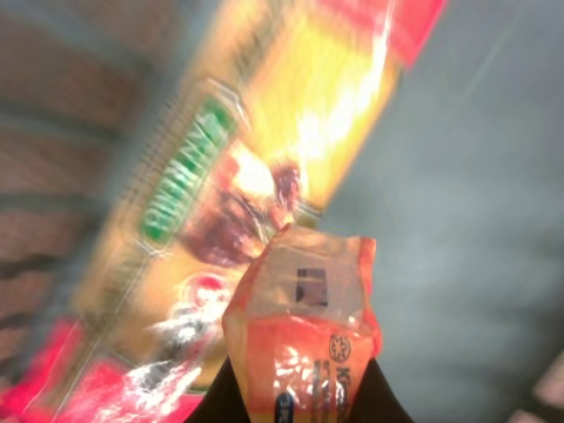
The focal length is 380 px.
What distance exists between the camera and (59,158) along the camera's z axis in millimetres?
174

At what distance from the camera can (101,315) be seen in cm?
17.8

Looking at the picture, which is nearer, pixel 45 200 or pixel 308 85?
pixel 308 85

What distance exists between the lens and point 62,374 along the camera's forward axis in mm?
183

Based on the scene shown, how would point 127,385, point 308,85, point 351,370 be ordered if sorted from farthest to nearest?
point 127,385
point 308,85
point 351,370

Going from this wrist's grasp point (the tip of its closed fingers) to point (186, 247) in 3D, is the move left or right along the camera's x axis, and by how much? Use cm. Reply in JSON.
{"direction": "left", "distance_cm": 4.4}

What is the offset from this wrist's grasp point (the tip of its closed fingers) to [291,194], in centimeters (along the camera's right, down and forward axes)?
(0.3, -4.1, 7.1)

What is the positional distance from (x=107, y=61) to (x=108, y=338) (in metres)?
0.124

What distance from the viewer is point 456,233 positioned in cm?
18.0

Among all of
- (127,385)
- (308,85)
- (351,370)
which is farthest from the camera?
(127,385)

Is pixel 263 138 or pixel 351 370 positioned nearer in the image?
pixel 351 370

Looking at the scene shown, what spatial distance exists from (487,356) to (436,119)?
11.7 cm

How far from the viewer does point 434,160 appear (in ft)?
0.588

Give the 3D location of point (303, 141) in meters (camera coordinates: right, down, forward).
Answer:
(0.009, -0.029, 0.161)

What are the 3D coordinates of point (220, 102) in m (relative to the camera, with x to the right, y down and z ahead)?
(-0.026, -0.046, 0.163)

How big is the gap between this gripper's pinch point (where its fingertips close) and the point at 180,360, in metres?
0.100

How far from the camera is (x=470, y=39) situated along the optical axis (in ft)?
0.561

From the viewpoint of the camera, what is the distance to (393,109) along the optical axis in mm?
180

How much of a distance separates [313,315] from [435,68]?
0.149 meters

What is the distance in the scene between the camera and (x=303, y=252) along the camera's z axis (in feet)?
0.293

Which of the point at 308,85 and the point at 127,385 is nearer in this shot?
the point at 308,85

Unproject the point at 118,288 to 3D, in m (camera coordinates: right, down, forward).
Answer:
(-0.075, 0.035, 0.176)

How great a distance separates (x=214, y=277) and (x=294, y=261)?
0.092 metres

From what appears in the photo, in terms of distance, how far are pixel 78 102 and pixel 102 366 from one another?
11.9 centimetres

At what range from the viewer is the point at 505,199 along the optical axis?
0.175 m

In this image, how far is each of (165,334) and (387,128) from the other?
0.141m

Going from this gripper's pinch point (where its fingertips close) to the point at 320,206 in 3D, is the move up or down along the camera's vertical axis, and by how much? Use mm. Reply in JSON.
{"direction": "up", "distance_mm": 36}
